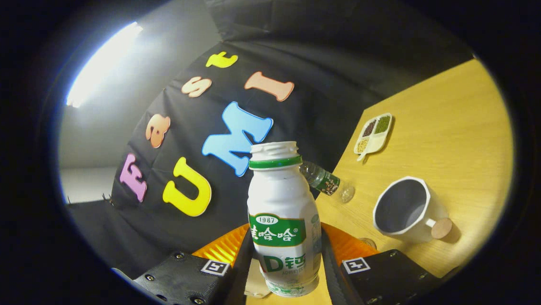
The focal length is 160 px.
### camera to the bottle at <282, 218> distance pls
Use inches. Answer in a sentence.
That's 3.5 inches.

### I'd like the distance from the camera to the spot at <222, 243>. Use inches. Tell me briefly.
3.7 inches or so.

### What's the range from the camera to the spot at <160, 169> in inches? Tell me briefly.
Looks like 31.3 inches.

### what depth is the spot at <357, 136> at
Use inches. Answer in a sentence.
That's 24.2 inches.

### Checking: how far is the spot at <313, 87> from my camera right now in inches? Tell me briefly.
33.0 inches.

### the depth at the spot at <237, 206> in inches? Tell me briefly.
Roughly 29.5 inches from the viewpoint.

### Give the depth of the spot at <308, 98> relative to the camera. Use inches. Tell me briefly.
Approximately 32.6 inches.

